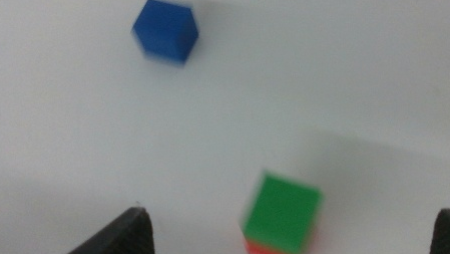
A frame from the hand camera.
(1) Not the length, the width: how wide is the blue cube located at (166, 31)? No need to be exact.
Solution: about 7 cm
